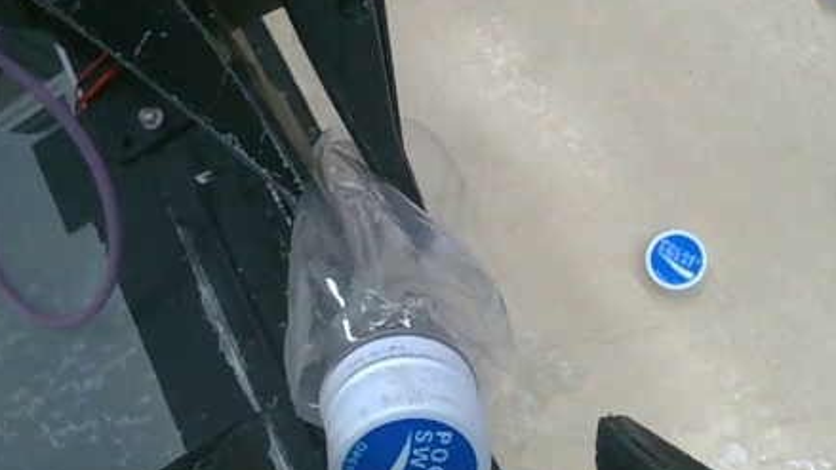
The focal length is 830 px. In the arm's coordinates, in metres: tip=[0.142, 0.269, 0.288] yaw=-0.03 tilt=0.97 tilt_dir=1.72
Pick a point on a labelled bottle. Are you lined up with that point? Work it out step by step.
Labelled bottle: at (398, 335)
Spot straight below the gripper: (431, 436)
Offset right in the picture ~ -0.010 m
Offset up in the picture ~ 0.019 m
Picture right, in the arm's axes = (cos(yaw), sin(yaw)) = (cos(-0.03), sin(-0.03)) = (1.000, -0.030)
Picture up, in the arm's axes = (-sin(yaw), cos(yaw)) = (0.030, 1.000)
Move = offset right * picture right + offset up * picture up = -0.010 * (1.000, -0.030) + 0.019 * (0.030, 1.000) = (-0.009, 0.019) m
New position = tip + move = (0.142, 0.269) + (-0.009, 0.019) = (0.133, 0.288) m
Length of the move = sqrt((-0.009)**2 + 0.019**2) = 0.021 m
Lined up (within 0.02 m)? 0.021 >= 0.02, so no
